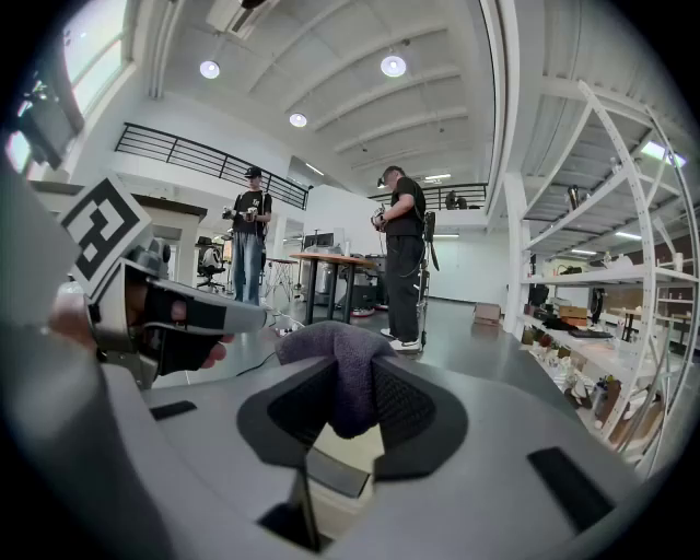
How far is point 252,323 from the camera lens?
0.133 metres

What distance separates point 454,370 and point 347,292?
1.192 metres

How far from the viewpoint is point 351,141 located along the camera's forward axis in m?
5.434

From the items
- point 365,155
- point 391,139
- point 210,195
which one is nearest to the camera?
point 210,195

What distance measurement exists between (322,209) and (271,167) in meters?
2.303

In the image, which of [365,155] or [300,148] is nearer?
[300,148]

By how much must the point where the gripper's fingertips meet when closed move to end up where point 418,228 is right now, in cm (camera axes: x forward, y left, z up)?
(118.6, -56.3, 44.2)

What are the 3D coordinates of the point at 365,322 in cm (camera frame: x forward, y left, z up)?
(211.0, -18.6, -62.5)

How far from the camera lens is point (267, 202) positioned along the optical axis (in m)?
1.873

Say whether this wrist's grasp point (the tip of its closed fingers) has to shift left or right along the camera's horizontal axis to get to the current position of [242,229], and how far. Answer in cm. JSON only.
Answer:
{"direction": "left", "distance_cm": 133.4}

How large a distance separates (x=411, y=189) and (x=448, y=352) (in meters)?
1.448

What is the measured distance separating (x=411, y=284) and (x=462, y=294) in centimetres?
472.0

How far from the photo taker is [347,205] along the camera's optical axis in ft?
15.029

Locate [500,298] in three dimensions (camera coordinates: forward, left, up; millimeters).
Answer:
(4026, -4569, -722)

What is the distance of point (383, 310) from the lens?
2.923 metres

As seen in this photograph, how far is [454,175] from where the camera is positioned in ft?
19.026

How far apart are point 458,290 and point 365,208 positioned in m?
3.947

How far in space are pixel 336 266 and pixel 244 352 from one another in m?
1.373

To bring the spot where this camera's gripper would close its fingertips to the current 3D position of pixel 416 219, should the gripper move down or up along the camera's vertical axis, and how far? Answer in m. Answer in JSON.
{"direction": "up", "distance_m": 0.516}

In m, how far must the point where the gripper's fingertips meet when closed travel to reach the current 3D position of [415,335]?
1.369

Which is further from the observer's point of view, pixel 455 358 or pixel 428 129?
pixel 428 129

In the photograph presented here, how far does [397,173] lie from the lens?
1.439 metres

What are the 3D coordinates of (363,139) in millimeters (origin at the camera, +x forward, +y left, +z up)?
(5151, -448, 5072)

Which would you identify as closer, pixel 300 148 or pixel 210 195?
pixel 210 195

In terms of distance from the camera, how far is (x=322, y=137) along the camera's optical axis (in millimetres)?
5460

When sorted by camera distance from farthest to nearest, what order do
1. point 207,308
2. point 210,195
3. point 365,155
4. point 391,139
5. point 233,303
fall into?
point 365,155 → point 391,139 → point 210,195 → point 233,303 → point 207,308

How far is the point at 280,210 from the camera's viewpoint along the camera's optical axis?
16.612 feet
